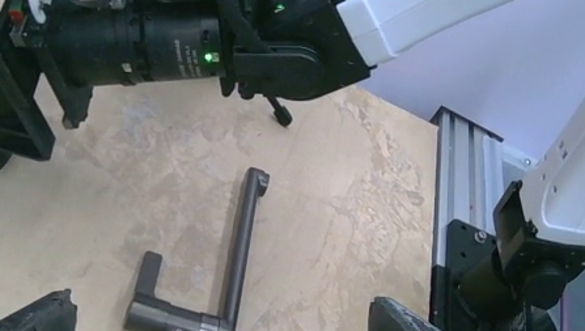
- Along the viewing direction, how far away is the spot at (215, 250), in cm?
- about 49.6 cm
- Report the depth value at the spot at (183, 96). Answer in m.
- about 0.610 m
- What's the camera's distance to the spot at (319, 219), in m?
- about 0.576 m
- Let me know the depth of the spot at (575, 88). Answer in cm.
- about 73.3 cm
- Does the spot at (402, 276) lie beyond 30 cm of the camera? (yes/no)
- yes
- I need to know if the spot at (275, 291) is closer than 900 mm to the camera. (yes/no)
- yes
